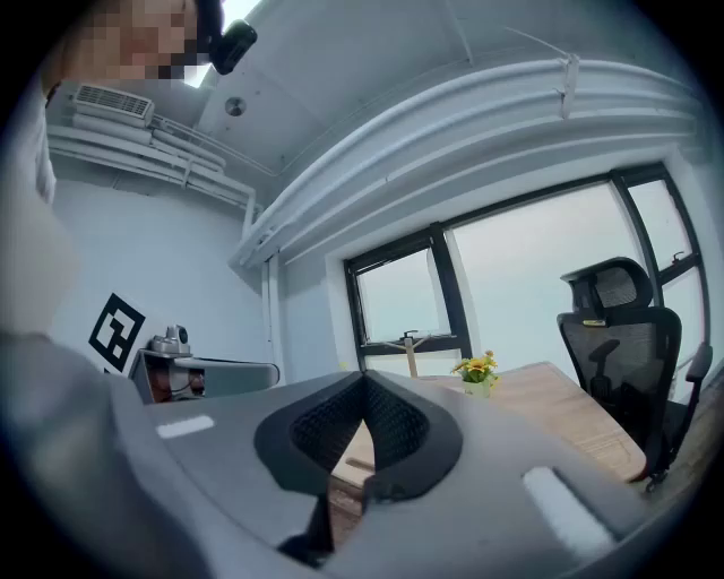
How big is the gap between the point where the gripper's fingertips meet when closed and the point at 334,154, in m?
1.030

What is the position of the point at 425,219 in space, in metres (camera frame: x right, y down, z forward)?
(0.455, -0.495, 1.162)

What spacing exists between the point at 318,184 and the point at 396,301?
3.530ft

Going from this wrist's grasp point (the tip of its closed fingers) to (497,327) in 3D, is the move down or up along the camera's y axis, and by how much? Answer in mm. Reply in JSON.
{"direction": "down", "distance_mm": 226}

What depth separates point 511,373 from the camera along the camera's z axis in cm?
63.3

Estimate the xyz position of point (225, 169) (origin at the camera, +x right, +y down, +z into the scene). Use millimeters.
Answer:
(-1803, -1547, 1591)

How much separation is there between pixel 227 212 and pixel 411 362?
8.707 ft

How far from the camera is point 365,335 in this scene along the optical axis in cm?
157.0

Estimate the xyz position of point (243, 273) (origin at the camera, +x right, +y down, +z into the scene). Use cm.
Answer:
(-148.3, -17.6, 185.2)

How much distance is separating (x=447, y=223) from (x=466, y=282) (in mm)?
472

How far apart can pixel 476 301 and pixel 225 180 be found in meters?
2.665

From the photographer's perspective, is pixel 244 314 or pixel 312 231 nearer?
pixel 312 231

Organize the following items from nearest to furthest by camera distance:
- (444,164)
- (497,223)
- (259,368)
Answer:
(259,368) → (444,164) → (497,223)

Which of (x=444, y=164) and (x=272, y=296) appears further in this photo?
(x=272, y=296)

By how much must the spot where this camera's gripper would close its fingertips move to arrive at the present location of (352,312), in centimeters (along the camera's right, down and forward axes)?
(-10.1, 18.7, 149.0)

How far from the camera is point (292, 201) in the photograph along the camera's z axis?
3.388 ft

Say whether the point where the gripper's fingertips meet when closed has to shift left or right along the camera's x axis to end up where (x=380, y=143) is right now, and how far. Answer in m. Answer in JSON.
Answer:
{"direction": "right", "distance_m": 0.101}

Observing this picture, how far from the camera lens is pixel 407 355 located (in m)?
0.491

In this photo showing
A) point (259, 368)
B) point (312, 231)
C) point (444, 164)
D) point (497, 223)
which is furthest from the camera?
point (312, 231)

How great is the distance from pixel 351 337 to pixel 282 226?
114.9cm

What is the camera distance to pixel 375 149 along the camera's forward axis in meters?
0.830

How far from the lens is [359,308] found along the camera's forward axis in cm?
160.1

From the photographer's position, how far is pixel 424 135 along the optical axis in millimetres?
690

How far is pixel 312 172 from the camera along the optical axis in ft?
2.834

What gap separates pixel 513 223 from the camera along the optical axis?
95.3 centimetres

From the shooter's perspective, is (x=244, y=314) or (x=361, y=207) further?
(x=244, y=314)

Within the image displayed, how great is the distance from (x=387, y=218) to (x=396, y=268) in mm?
456
